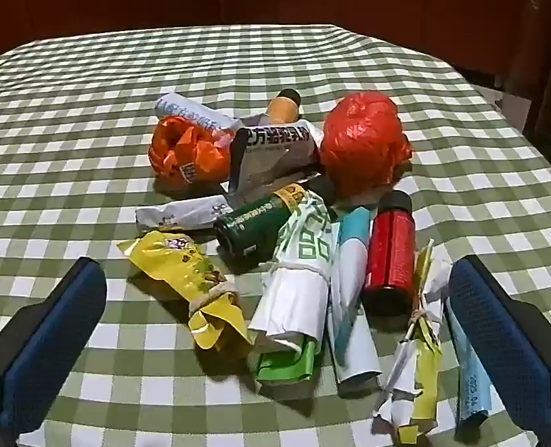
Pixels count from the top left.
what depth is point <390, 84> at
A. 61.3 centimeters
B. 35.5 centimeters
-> B
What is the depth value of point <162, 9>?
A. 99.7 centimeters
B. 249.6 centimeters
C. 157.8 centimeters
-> C
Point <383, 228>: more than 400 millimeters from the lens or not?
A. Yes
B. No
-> B
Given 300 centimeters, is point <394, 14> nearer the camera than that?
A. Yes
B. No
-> A
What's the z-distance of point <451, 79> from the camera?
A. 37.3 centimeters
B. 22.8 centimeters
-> A
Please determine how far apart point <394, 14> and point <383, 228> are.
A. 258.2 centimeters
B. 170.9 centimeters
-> B
